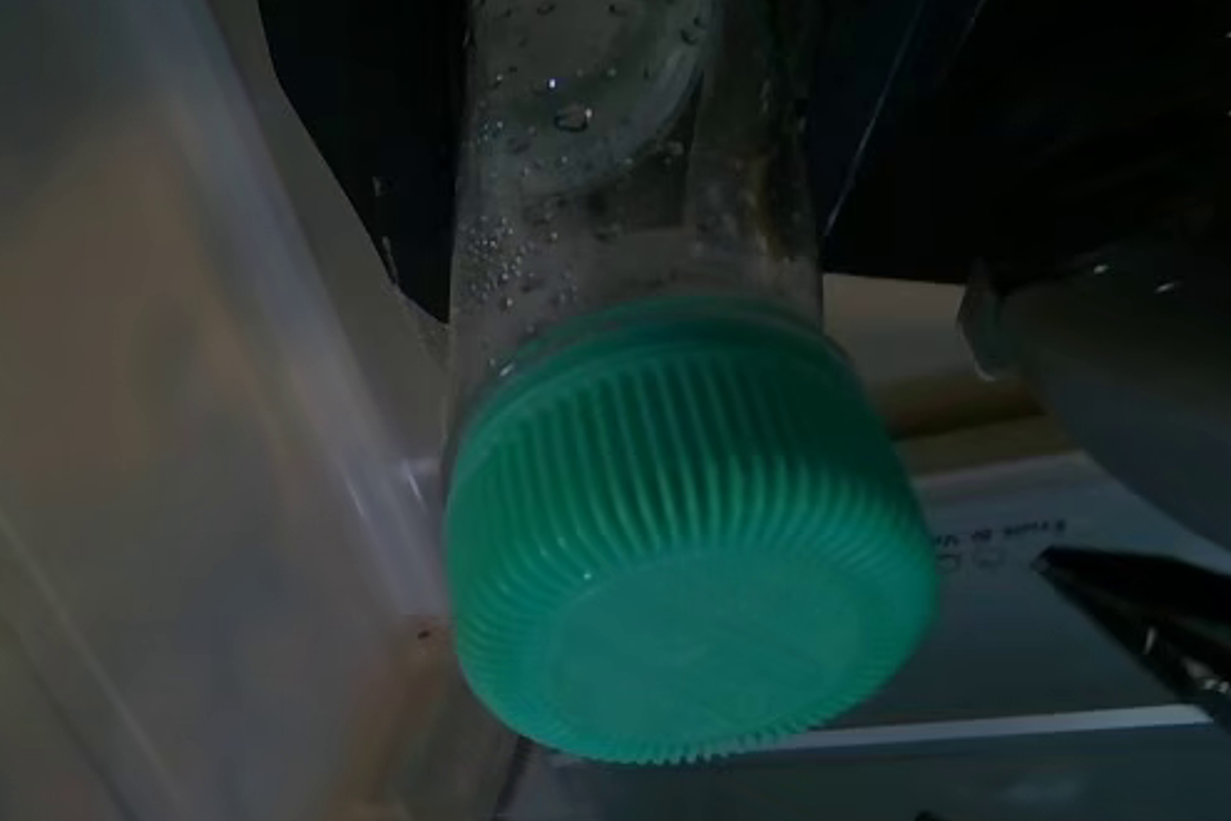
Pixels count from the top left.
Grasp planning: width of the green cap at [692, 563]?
0.030 m
